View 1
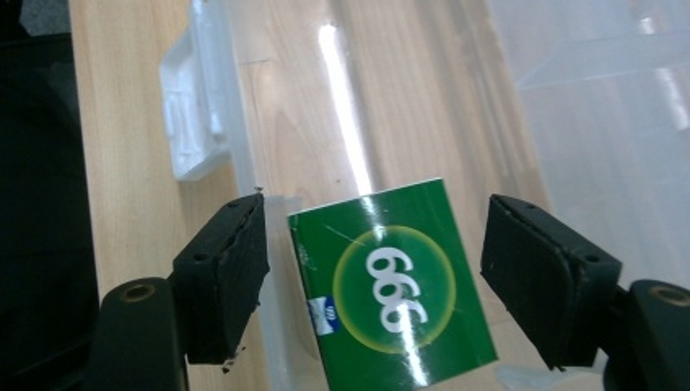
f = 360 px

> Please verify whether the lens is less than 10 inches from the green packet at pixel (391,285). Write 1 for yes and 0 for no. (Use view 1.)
1
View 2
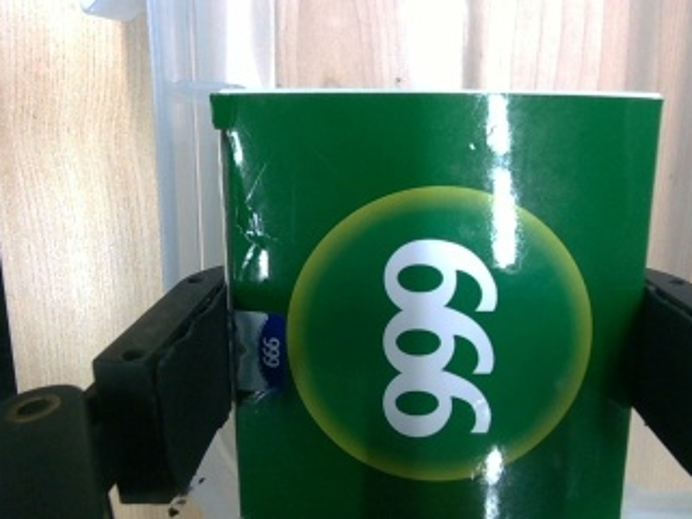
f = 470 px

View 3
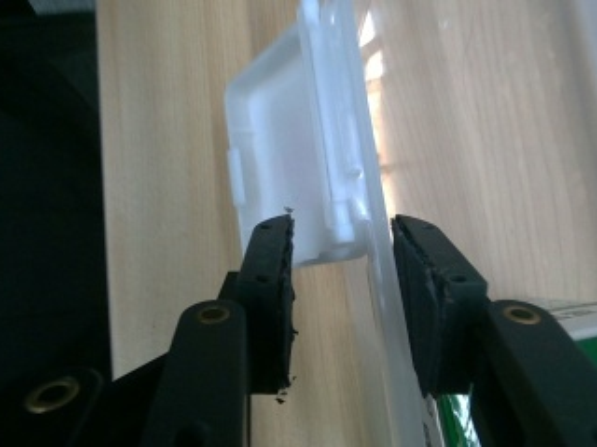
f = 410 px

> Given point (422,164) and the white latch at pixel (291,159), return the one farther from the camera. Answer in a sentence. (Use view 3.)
Point (422,164) lies farther out.
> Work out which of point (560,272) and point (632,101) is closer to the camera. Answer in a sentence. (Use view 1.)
Pretty sure it's point (560,272).
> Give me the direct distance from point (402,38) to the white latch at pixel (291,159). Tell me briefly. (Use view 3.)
4.9 inches or so.
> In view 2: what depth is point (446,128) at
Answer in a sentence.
I'd estimate 2.9 inches.
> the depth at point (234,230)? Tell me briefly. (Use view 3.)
About 7.3 inches from the camera.
